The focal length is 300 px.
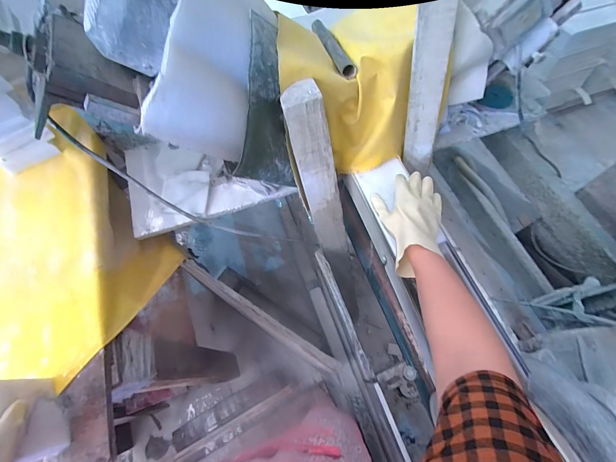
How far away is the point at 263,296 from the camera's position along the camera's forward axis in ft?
4.15

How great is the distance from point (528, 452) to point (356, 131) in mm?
531

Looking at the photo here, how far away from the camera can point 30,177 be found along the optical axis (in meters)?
0.63

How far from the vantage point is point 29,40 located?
39.9 centimetres

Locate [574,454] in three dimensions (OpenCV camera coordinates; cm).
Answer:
(38.3, 32.0, 43.1)

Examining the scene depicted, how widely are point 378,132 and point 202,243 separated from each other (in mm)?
1080

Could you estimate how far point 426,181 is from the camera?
551mm

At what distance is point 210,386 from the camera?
3.816 ft

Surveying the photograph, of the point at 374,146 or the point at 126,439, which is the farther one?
the point at 126,439

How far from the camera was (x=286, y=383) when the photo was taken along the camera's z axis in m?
1.10

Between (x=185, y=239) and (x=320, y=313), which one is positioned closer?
(x=320, y=313)

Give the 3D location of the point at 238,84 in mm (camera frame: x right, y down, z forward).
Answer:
(-103, -219, 447)

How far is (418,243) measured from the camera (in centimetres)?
41.9

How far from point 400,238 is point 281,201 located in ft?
2.71

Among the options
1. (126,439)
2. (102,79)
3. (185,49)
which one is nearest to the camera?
(185,49)

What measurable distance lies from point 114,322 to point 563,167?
2.13 meters

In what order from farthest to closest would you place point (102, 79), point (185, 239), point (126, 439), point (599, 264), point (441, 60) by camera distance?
point (185, 239) → point (126, 439) → point (599, 264) → point (441, 60) → point (102, 79)

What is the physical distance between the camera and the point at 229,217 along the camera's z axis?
148.8 cm

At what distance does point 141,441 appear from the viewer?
106.7 cm

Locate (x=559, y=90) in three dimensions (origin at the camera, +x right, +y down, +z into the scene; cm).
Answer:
(122.6, -68.4, 145.9)

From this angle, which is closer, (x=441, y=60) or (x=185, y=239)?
(x=441, y=60)

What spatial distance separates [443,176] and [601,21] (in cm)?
78.5

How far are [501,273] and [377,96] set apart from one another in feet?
3.61
